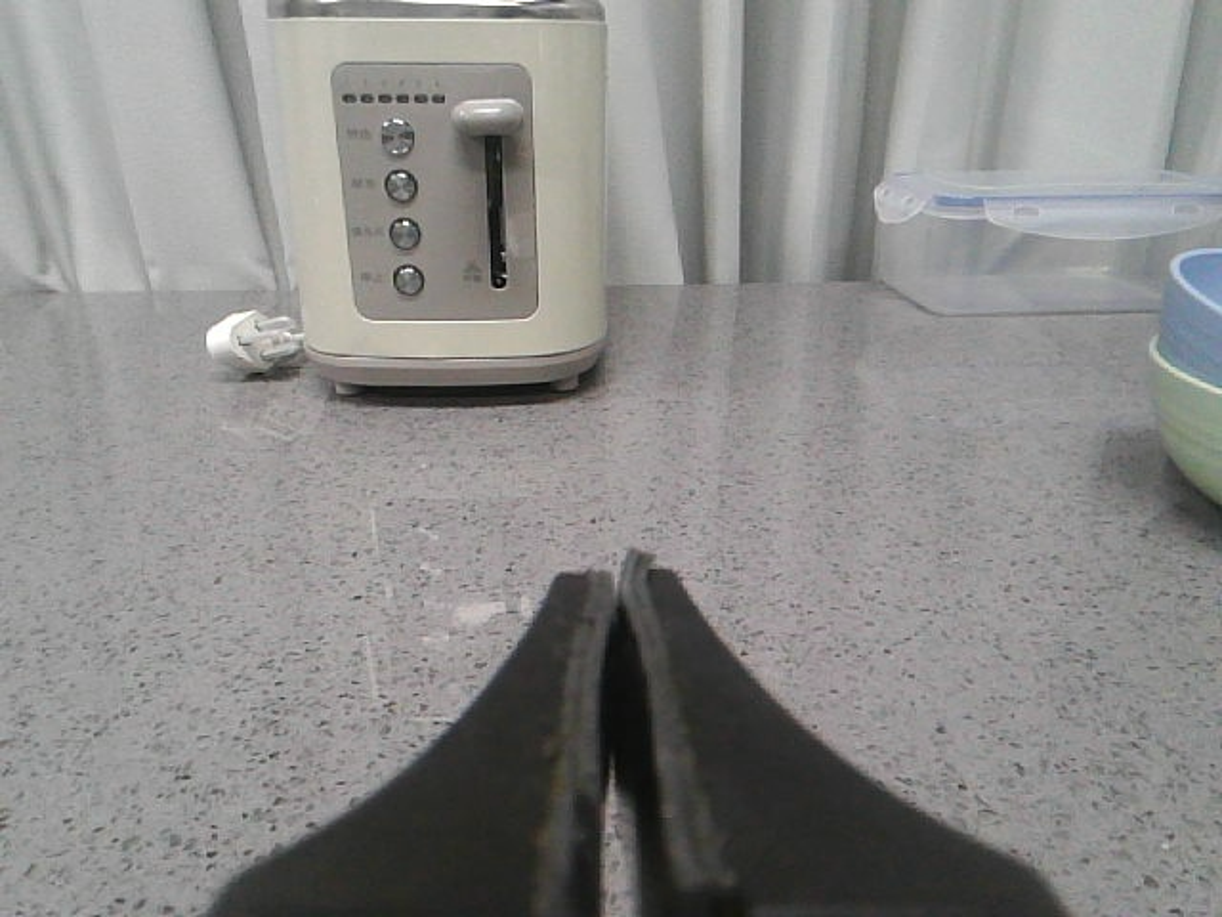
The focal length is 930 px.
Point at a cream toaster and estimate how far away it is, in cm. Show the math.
Location: (442, 190)
Edges: (289, 197), (604, 197)
Apparent size = 604 - 289 = 315 px
Physical size: about 14.1 cm
Depth = focal length * physical size / apparent size = 930 * 14.1 / 315 = 41.6 cm
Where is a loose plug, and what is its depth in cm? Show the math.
Location: (249, 339)
Edges: (253, 310), (253, 375)
Apparent size = 375 - 310 = 65 px
Physical size: about 3.4 cm
Depth = focal length * physical size / apparent size = 930 * 3.4 / 65 = 48.6 cm
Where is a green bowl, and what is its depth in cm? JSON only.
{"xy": [1190, 411], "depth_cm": 32.0}
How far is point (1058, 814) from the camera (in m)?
0.213
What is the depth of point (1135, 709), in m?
0.246
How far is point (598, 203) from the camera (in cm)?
43.9
